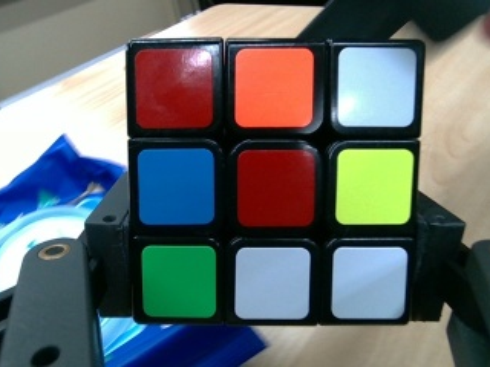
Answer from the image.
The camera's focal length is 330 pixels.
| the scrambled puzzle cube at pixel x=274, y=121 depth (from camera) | 66 mm |
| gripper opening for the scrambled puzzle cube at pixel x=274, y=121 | 59 mm |
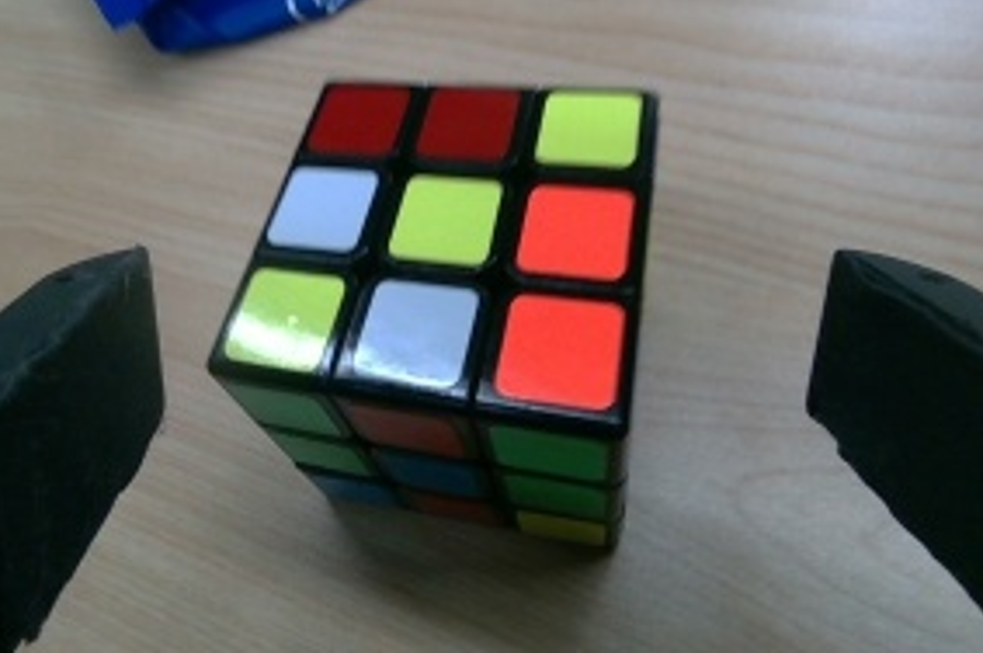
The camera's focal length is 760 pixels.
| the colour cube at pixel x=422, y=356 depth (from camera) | 96 mm |
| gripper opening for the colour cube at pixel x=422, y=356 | 54 mm |
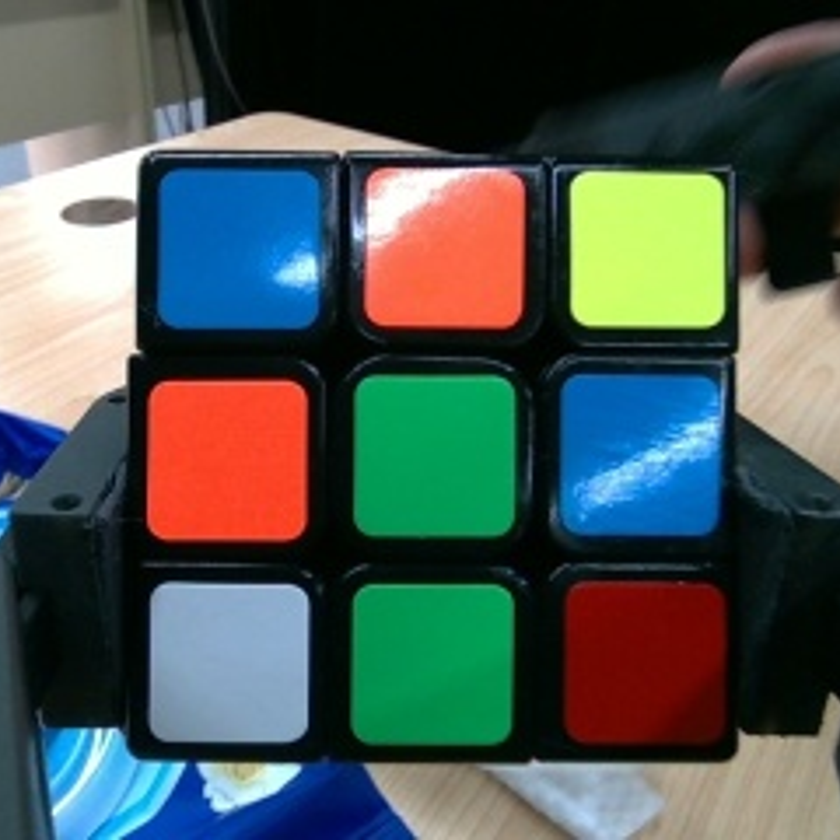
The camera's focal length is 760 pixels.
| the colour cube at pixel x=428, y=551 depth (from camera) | 77 mm |
